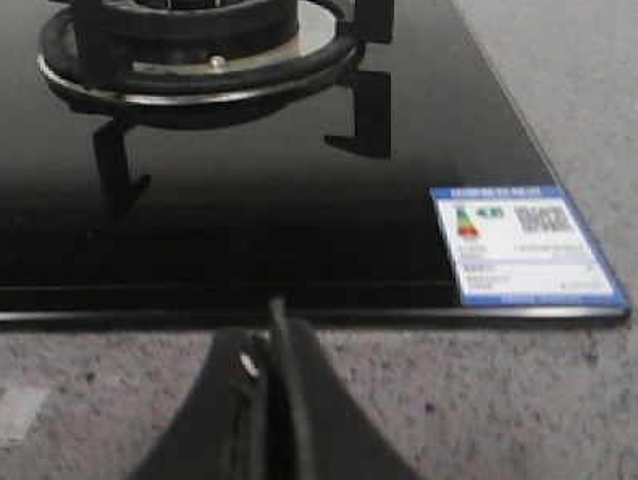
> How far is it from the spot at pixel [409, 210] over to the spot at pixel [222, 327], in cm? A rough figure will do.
8 centimeters
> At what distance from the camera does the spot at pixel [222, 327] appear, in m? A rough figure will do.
0.24 meters
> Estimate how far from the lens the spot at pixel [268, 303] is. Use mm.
239 millimeters
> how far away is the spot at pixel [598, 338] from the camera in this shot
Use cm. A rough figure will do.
24 centimeters
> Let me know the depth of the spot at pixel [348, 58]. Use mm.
403 millimeters
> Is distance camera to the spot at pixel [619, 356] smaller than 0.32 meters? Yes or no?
yes
